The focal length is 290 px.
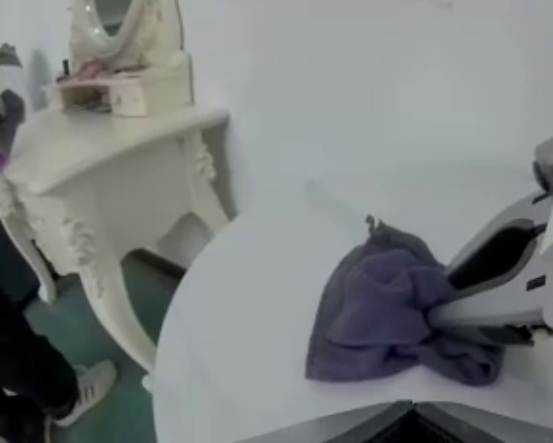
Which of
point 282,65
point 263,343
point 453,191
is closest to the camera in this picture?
point 263,343

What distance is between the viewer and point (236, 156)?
0.800 m

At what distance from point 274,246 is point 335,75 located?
42.5 centimetres

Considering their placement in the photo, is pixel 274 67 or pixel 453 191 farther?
pixel 274 67

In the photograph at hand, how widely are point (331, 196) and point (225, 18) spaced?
555 mm

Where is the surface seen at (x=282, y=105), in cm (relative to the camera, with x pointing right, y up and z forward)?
(0.1, 25.3, 64.8)

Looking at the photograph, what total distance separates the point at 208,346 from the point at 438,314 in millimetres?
149

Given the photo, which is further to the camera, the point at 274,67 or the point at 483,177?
the point at 274,67

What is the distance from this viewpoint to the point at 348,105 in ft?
1.824

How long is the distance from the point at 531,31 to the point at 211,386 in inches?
23.65

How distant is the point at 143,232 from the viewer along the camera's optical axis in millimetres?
678

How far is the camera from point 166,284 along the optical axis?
135.9 cm

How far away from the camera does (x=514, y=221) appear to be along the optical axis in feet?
0.426

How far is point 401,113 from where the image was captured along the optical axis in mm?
497

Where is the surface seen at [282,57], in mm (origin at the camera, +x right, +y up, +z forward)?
(-9, 339, 598)

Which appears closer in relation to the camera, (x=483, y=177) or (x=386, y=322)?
(x=386, y=322)

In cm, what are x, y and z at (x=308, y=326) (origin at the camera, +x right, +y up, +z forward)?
(1.9, -7.1, 19.2)

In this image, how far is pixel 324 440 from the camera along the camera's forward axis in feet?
0.230

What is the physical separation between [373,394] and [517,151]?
0.499m

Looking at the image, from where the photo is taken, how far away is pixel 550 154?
93mm

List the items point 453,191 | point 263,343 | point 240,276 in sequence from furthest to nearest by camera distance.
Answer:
point 453,191
point 240,276
point 263,343

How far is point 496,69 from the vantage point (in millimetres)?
360

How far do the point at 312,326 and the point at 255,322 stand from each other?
40 mm
